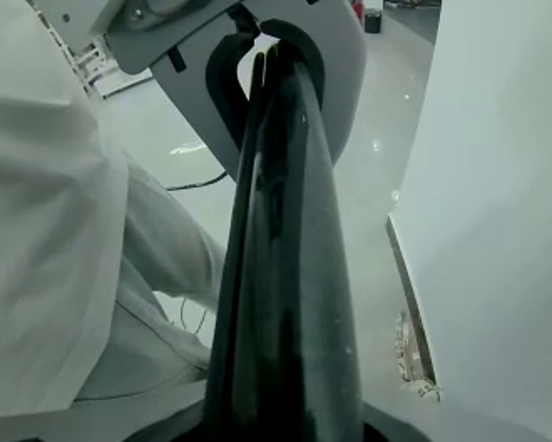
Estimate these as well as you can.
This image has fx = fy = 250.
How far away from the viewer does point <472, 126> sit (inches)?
19.1
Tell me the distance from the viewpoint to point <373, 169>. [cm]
146.7
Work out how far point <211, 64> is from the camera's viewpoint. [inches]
4.3
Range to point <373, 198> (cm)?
134.7
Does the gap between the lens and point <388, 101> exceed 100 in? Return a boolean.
false
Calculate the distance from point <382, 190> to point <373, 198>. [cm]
8.2
